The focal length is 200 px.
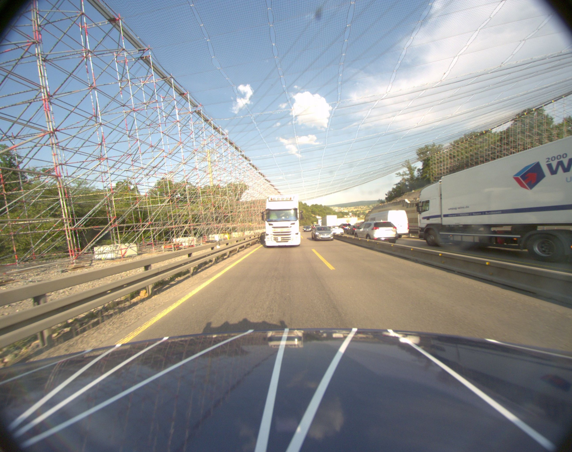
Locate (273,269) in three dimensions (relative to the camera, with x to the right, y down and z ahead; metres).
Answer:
(-0.52, 1.58, 7.72)

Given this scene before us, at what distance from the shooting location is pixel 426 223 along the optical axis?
12.5 meters

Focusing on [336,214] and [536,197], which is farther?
[336,214]

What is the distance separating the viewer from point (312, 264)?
8.46m

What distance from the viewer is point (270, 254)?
11.7m

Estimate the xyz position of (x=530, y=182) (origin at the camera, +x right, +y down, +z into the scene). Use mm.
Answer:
(8558, -1605, 7060)

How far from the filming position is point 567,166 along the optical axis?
6.12 meters

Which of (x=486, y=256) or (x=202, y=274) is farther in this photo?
(x=486, y=256)

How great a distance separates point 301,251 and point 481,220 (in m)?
8.79

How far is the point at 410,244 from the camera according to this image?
1445 centimetres

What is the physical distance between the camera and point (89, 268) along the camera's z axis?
10.7 metres

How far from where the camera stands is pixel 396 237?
12.8m

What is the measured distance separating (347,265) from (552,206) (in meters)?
6.72

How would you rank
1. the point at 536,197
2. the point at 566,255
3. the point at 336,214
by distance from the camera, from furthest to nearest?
the point at 336,214 → the point at 536,197 → the point at 566,255

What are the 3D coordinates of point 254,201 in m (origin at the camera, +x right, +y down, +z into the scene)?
(-8.26, -6.77, 50.35)

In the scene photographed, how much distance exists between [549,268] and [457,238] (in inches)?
155

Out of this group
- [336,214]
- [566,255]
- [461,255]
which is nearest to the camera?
[566,255]

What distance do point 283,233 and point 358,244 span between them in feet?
17.7

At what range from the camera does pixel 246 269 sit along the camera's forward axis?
7.81 meters

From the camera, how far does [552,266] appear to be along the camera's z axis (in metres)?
6.62

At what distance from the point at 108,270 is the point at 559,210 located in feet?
59.0

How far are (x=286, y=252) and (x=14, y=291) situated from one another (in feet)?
35.1

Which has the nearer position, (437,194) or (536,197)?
(536,197)
